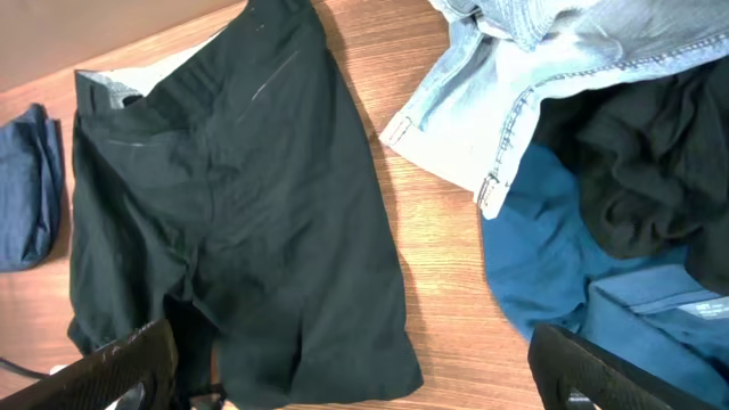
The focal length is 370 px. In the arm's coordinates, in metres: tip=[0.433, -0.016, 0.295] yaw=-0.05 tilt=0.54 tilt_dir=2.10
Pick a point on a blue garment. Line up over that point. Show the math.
Blue garment: pixel (560, 285)
Going straight down, the gripper lands at: (455, 243)
Offset right in the image ≈ 0.096 m
Offset up in the image ≈ -0.034 m
Image right, in the arm's axes = (cos(yaw), sin(yaw)) = (cos(-0.05), sin(-0.05)) = (0.999, -0.050)
Image up, in the arm's axes = (-sin(yaw), cos(yaw)) = (0.050, 0.999)
Move = offset right × image right + offset up × image up = 0.096 × (0.999, -0.050) + (-0.034) × (0.050, 0.999) = (0.094, -0.039) m
Target = tip + move = (0.433, -0.016) + (0.094, -0.039) = (0.527, -0.055) m
Distance to move = √(0.094² + (-0.039)²) = 0.102 m
Lined up before moving (within 0.02 m)? 0.102 ≥ 0.02, so no
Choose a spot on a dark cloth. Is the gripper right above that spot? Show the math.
Dark cloth: pixel (636, 134)
Going straight down, the gripper lands at: (455, 243)
Offset right in the image ≈ 0.137 m
Offset up in the image ≈ 0.090 m
Image right, in the arm's axes = (cos(yaw), sin(yaw)) = (cos(-0.05), sin(-0.05)) = (0.999, -0.050)
Image up, in the arm's axes = (-sin(yaw), cos(yaw)) = (0.050, 0.999)
Move = offset right × image right + offset up × image up = 0.137 × (0.999, -0.050) + 0.090 × (0.050, 0.999) = (0.141, 0.083) m
Target = tip + move = (0.433, -0.016) + (0.141, 0.083) = (0.574, 0.067) m
Distance to move = √(0.141² + 0.083²) = 0.164 m
Lined up (within 0.02 m)? 0.164 ≥ 0.02, so no
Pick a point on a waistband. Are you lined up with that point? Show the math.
Waistband: pixel (277, 23)
Going straight down, the gripper lands at: (455, 243)
Offset right in the image ≈ -0.203 m
Offset up in the image ≈ 0.257 m
Image right, in the arm's axes = (cos(yaw), sin(yaw)) = (cos(-0.05), sin(-0.05)) = (0.999, -0.050)
Image up, in the arm's axes = (-sin(yaw), cos(yaw)) = (0.050, 0.999)
Move = offset right × image right + offset up × image up = -0.203 × (0.999, -0.050) + 0.257 × (0.050, 0.999) = (-0.190, 0.267) m
Target = tip + move = (0.433, -0.016) + (-0.190, 0.267) = (0.243, 0.251) m
Distance to move = √((-0.190)² + 0.267²) = 0.328 m
Lined up (within 0.02 m)? 0.328 ≥ 0.02, so no
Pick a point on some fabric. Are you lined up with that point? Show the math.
Fabric: pixel (234, 244)
Going straight down, the gripper lands at: (455, 243)
Offset right in the image ≈ -0.281 m
Offset up in the image ≈ -0.011 m
Image right, in the arm's axes = (cos(yaw), sin(yaw)) = (cos(-0.05), sin(-0.05)) = (0.999, -0.050)
Image up, in the arm's axes = (-sin(yaw), cos(yaw)) = (0.050, 0.999)
Move = offset right × image right + offset up × image up = -0.281 × (0.999, -0.050) + (-0.011) × (0.050, 0.999) = (-0.281, 0.003) m
Target = tip + move = (0.433, -0.016) + (-0.281, 0.003) = (0.152, -0.013) m
Distance to move = √((-0.281)² + 0.003²) = 0.281 m
Lined up (within 0.02 m)? 0.281 ≥ 0.02, so no
